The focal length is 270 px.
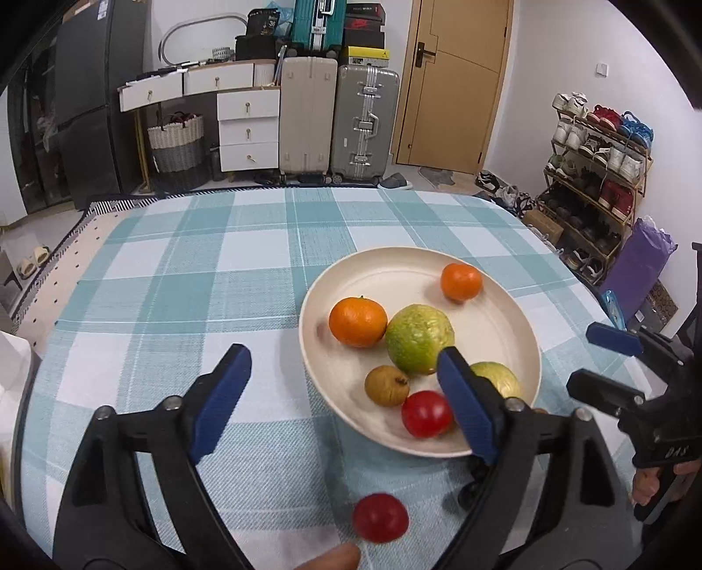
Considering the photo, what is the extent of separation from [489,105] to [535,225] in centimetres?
129.4

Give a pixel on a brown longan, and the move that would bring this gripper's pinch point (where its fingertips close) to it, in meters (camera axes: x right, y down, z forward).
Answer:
(387, 385), offset (0.029, 0.037, 0.034)

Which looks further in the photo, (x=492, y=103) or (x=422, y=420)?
(x=492, y=103)

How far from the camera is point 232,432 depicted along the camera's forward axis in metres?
0.152

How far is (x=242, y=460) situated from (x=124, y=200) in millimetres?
2021

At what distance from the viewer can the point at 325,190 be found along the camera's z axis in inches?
18.00

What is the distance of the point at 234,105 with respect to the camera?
49.49 inches

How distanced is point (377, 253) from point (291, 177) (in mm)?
1521

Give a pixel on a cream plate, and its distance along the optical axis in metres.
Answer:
(395, 272), 0.276 metres

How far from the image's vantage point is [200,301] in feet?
0.785

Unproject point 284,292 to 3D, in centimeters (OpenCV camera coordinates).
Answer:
(-5.8, 1.7, 26.1)

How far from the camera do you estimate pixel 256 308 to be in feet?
0.796

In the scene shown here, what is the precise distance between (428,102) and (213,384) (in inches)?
92.83

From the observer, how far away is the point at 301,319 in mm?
198

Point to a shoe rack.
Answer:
(605, 174)

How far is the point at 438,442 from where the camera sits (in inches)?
5.93

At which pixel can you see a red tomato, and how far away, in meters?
[427, 413], 0.146 meters

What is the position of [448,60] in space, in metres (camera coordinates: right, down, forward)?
(0.846, -1.732, 1.532)

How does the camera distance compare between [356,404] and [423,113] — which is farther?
[423,113]

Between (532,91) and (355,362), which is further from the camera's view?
(532,91)

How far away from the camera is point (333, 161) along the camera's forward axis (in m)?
1.578
